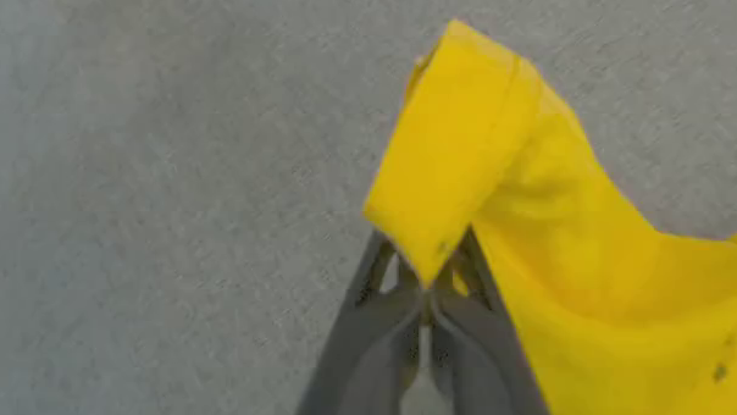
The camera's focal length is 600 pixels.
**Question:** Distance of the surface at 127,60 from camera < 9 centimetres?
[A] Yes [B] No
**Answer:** B

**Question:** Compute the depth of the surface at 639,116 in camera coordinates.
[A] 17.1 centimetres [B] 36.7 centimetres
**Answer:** A

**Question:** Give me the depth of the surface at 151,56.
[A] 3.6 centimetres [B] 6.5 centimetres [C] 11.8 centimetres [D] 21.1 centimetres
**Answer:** D

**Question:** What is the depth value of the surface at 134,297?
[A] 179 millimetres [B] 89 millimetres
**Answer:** A

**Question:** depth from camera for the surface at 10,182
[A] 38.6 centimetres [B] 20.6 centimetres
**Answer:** B

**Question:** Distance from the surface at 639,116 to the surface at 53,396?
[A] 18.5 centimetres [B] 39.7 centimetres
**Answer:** A

